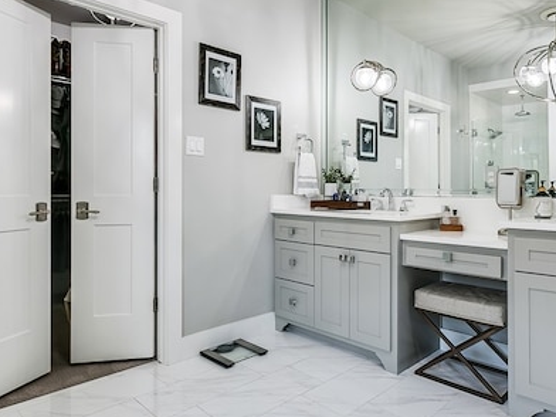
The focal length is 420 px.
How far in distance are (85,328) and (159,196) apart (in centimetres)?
90

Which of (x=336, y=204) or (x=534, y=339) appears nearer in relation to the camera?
(x=534, y=339)

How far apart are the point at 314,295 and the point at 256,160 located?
105 cm

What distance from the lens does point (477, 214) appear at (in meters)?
2.51

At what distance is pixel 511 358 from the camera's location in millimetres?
1877

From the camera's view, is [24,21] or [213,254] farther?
[213,254]

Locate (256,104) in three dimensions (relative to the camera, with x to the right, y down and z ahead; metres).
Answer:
(-0.15, -0.76, 3.09)

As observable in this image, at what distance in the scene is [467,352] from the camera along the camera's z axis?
2595 mm

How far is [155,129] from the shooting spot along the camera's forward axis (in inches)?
108

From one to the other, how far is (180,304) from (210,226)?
1.70 feet

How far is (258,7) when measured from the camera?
3094 millimetres

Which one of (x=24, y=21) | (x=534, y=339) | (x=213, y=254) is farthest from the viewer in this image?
(x=213, y=254)

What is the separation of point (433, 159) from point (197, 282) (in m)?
1.76

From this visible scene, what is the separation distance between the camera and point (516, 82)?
7.55 ft

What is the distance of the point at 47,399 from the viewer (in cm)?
236

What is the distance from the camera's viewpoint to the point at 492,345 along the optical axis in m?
2.33

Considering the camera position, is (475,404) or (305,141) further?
(305,141)

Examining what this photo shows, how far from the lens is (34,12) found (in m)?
2.48

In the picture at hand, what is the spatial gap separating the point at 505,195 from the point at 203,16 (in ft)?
7.24

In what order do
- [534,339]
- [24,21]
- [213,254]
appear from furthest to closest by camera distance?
[213,254]
[24,21]
[534,339]

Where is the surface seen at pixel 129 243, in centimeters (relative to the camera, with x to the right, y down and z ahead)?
(-89, 21, 277)

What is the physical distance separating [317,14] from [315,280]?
2.21 metres

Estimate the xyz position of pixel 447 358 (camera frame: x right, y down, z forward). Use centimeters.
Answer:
(98, 86, 237)
